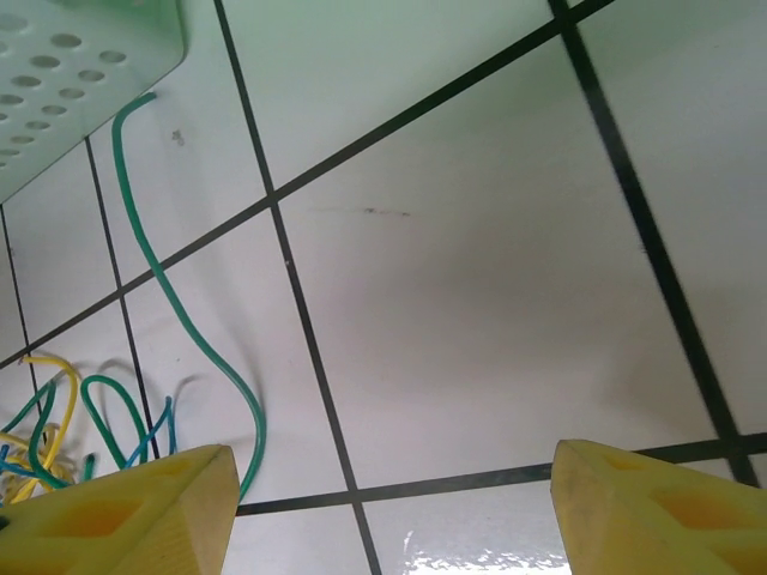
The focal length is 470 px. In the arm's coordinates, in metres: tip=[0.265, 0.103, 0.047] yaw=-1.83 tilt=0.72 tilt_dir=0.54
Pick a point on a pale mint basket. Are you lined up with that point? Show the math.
Pale mint basket: at (78, 59)
Going straight down, the gripper lands at: (469, 422)
Error right in the picture ≈ -0.124 m
Error up in the picture ≈ 0.118 m
Picture right, in the arm's axes = (cos(yaw), sin(yaw)) = (cos(-1.83), sin(-1.83)) = (-0.256, -0.967)
Picture up, in the arm's axes = (-sin(yaw), cos(yaw)) = (0.967, -0.256)
Move = error right × picture right + error up × picture up = -0.124 × (-0.256, -0.967) + 0.118 × (0.967, -0.256) = (0.146, 0.090) m
New position = tip + move = (0.265, 0.103) + (0.146, 0.090) = (0.411, 0.193) m
Distance to move = √(0.146² + 0.090²) = 0.172 m
Lined up (within 0.02 m)? 0.172 ≥ 0.02, so no
